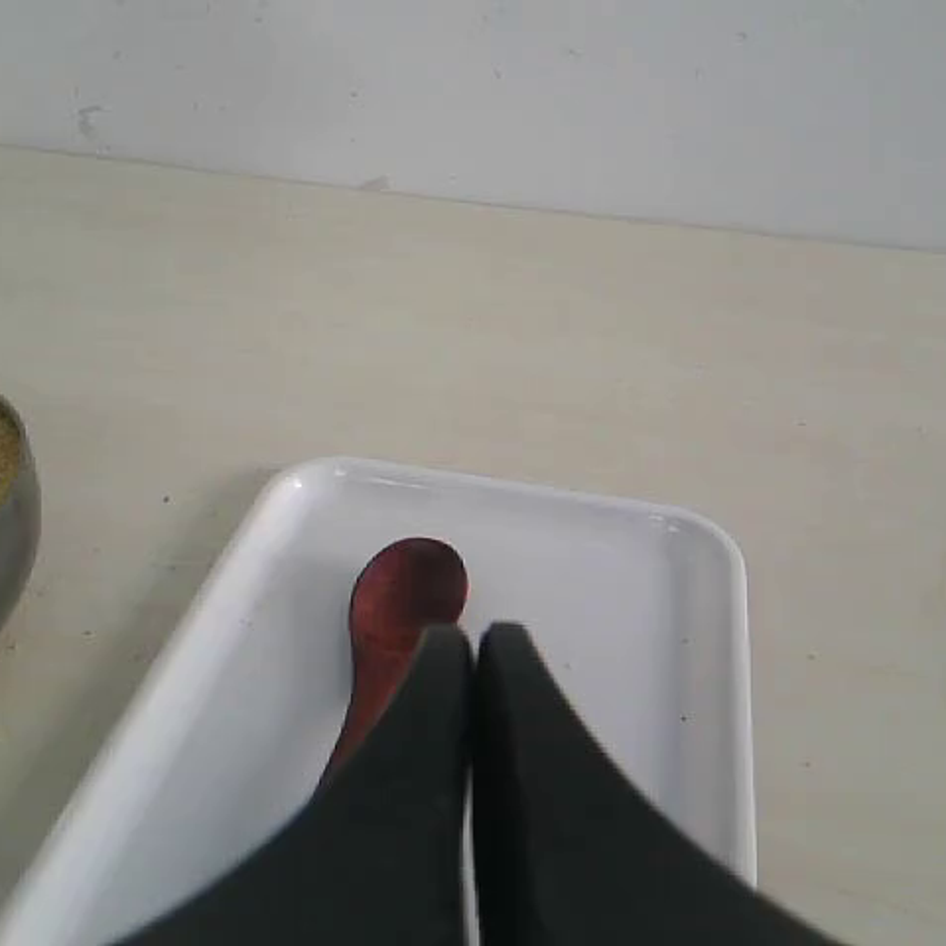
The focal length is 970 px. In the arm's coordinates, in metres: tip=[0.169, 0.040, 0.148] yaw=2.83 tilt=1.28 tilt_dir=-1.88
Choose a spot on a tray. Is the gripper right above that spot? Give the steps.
Tray: pixel (649, 609)
Spot straight below the gripper: below the picture
Error right in the picture ≈ 0.066 m
Error up in the picture ≈ 0.187 m
Picture right, in the arm's axes = (cos(yaw), sin(yaw)) = (cos(2.83), sin(2.83)) = (-0.952, 0.307)
Picture up, in the arm's axes = (-sin(yaw), cos(yaw)) = (-0.307, -0.952)
Move = error right · picture right + error up · picture up = 0.066 · (-0.952, 0.307) + 0.187 · (-0.307, -0.952) = (-0.120, -0.158) m
Goal = tip + move = (0.169, 0.040) + (-0.120, -0.158) = (0.049, -0.118) m
Distance to move = √((-0.120)² + (-0.158)²) = 0.198 m
Lined up (within 0.02 m)? 0.198 ≥ 0.02, so no
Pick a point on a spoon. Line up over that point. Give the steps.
Spoon: pixel (405, 602)
Spot straight below the gripper: below the picture
Error right in the picture ≈ -0.029 m
Error up in the picture ≈ 0.174 m
Picture right, in the arm's axes = (cos(yaw), sin(yaw)) = (cos(2.83), sin(2.83)) = (-0.952, 0.307)
Picture up, in the arm's axes = (-sin(yaw), cos(yaw)) = (-0.307, -0.952)
Move = error right · picture right + error up · picture up = -0.029 · (-0.952, 0.307) + 0.174 · (-0.307, -0.952) = (-0.026, -0.175) m
Goal = tip + move = (0.169, 0.040) + (-0.026, -0.175) = (0.143, -0.135) m
Distance to move = √((-0.026)² + (-0.175)²) = 0.177 m
Lined up before the move (within 0.02 m)? 0.177 ≥ 0.02, so no
